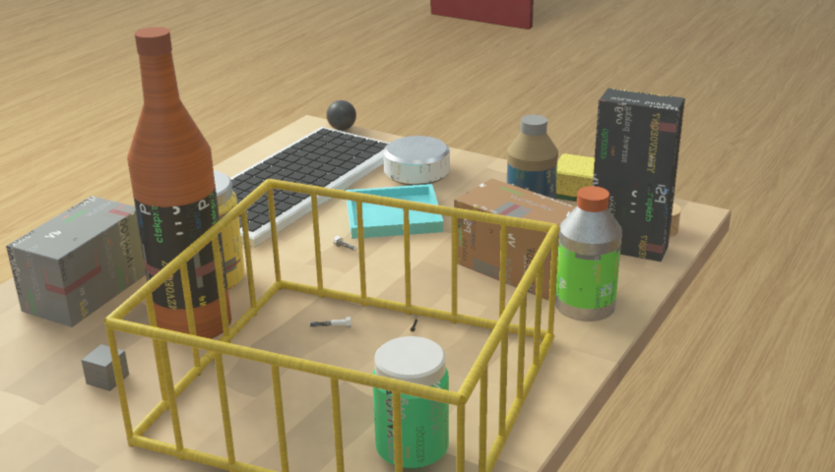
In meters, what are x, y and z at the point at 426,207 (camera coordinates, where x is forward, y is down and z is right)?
(0.987, -0.027, 0.009)

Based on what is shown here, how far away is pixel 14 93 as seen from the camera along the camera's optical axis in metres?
3.840

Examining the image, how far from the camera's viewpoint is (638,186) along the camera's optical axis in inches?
43.66

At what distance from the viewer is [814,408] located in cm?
214.8

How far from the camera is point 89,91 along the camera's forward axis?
3.845 meters

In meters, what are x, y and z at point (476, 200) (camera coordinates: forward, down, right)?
(1.104, -0.038, 0.062)

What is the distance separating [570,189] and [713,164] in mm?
2069

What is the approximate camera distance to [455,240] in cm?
99.4

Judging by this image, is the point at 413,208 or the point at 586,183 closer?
the point at 413,208

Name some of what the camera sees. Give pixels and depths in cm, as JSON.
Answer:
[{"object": "jar", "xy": [416, 412], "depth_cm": 81.8}, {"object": "cube", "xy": [102, 368], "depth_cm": 94.0}]

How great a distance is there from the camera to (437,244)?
3.881 feet

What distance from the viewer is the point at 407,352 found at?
0.832 m

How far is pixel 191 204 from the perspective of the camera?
0.950 metres

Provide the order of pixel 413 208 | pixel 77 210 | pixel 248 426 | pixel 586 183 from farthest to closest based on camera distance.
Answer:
pixel 586 183 > pixel 77 210 > pixel 413 208 > pixel 248 426

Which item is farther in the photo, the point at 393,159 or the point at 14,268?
the point at 393,159

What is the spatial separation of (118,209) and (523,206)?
0.425 metres

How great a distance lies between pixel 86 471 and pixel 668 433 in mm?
1468

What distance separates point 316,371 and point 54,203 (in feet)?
8.169
